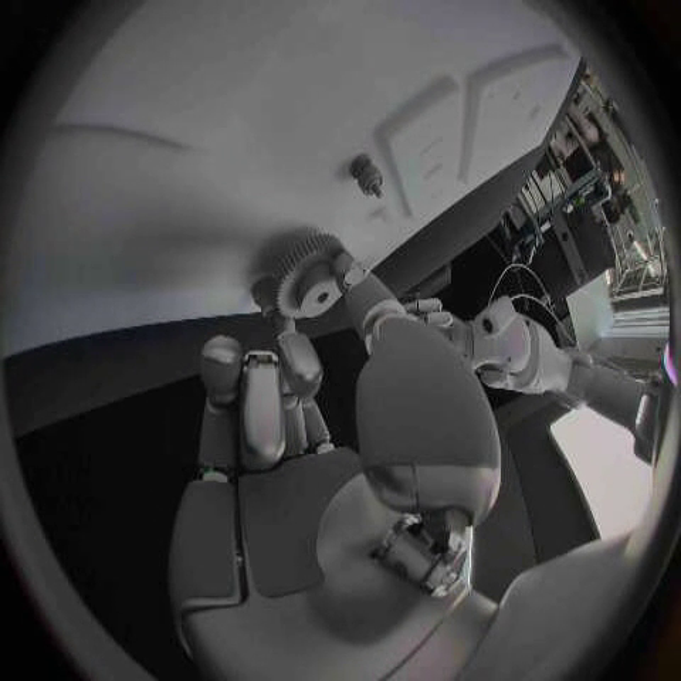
range the surface at (277, 237) to the small gear at (317, 288) ... 38mm
distant one of the surface at (399, 283), the surface at (277, 237) ... The surface at (399, 283)
which farther the surface at (187, 240) vs the surface at (233, 300) ... The surface at (233, 300)
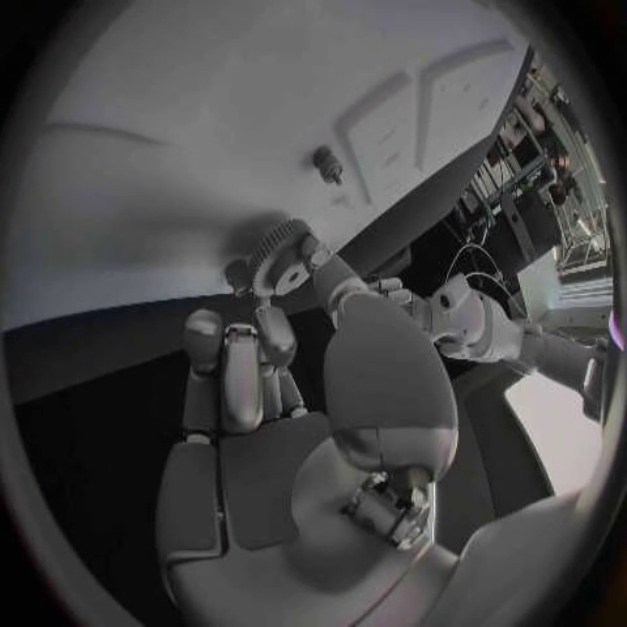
range the surface at (348, 193) to the short peg at (327, 162) ... 61mm
distant one of the short peg at (327, 162), the surface at (436, 165) ... The surface at (436, 165)
which farther the surface at (224, 257) vs the surface at (316, 152) ... The surface at (224, 257)
